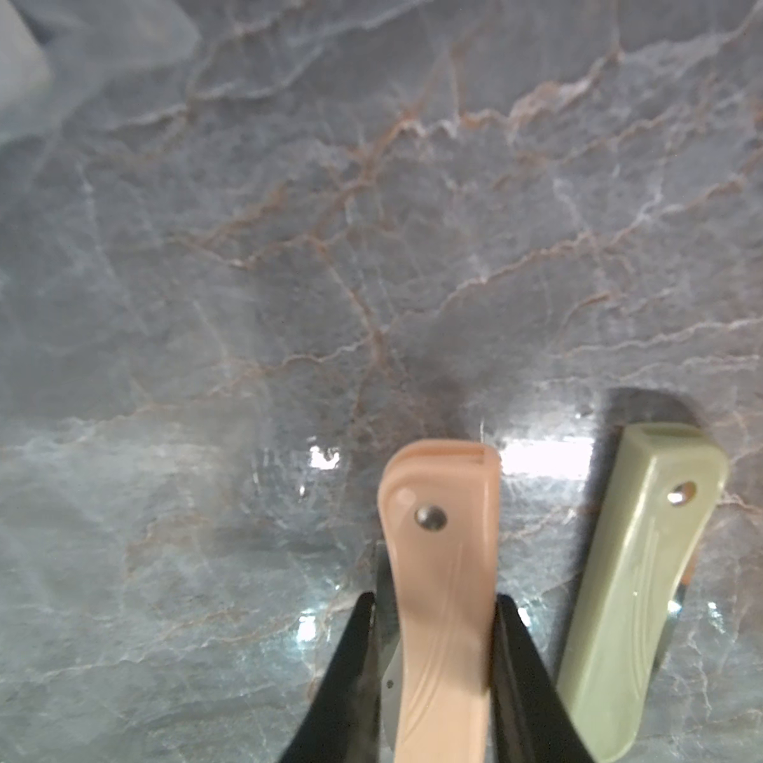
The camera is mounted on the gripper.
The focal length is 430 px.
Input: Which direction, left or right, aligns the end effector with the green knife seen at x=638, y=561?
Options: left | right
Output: right
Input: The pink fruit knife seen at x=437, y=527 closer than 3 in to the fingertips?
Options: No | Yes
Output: Yes
